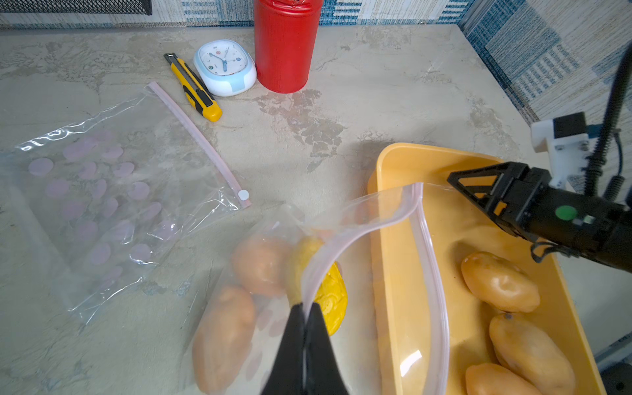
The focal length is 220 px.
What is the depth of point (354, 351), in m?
0.28
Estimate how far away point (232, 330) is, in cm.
22.3
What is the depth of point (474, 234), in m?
0.37
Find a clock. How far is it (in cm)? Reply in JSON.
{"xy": [224, 65], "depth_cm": 38.7}
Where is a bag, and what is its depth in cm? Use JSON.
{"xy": [121, 181], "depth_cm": 31.5}
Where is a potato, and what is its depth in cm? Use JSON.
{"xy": [497, 281], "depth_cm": 28.0}
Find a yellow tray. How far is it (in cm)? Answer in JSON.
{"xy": [464, 232], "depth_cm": 36.6}
